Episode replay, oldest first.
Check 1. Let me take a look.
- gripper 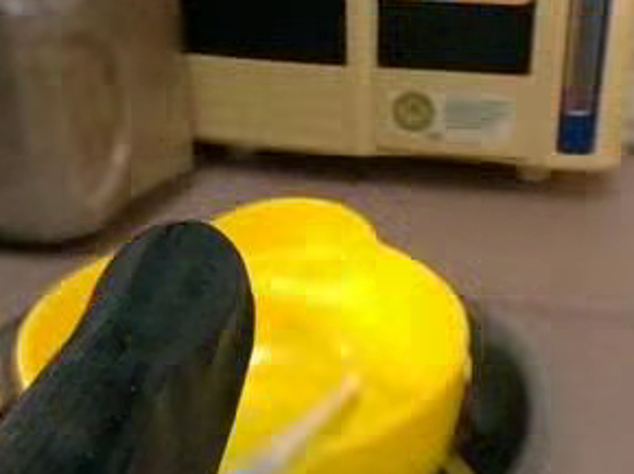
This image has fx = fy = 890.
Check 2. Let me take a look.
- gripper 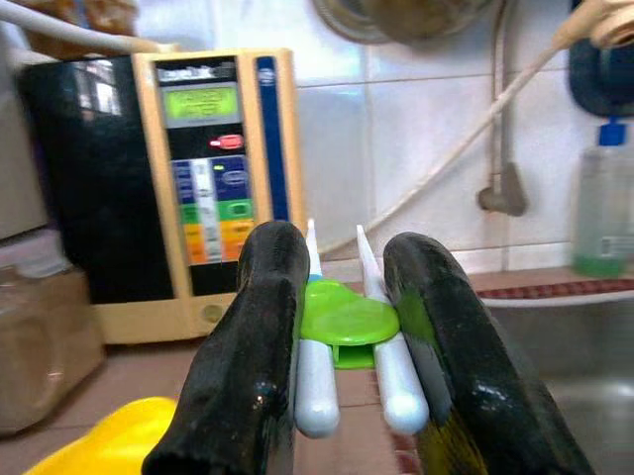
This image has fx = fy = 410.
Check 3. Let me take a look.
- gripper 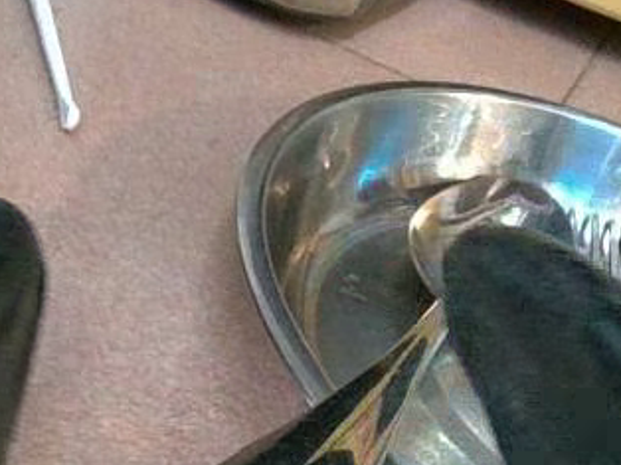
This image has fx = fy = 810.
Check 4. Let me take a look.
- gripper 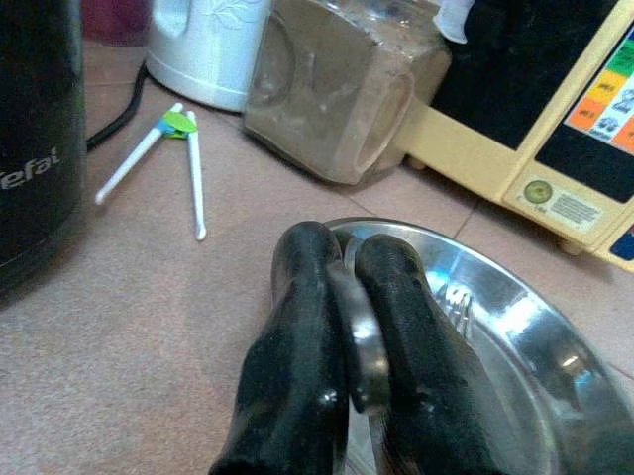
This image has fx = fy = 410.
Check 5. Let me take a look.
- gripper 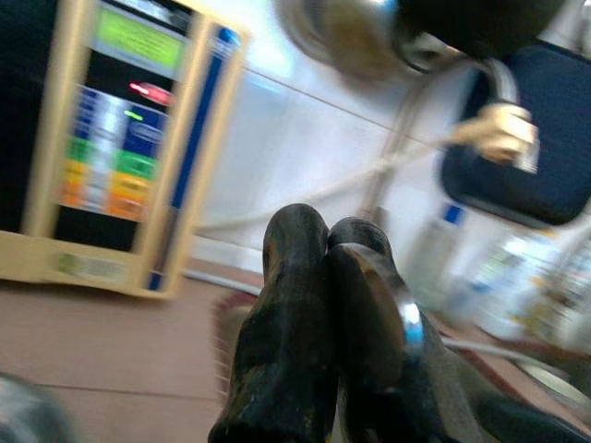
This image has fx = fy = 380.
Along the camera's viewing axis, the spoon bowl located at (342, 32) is 41.0 cm out.
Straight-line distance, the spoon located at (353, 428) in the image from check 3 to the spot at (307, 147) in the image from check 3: 8.9 cm.
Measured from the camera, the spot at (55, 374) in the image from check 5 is 26.8 cm away.
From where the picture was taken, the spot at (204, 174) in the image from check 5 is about 34.0 cm away.
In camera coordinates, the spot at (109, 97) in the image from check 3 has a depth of 23.0 cm.
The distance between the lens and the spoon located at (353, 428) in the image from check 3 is 11.3 cm.
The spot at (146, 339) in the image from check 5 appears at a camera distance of 34.1 cm.
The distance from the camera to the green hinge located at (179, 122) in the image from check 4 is 27.8 cm.
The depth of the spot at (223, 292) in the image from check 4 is 18.4 cm.
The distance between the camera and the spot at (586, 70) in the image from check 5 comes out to 56.6 cm.
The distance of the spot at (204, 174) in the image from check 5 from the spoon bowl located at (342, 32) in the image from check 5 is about 22.6 cm.
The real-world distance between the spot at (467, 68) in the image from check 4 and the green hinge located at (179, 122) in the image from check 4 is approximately 22.0 cm.
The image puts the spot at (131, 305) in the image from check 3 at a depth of 16.8 cm.
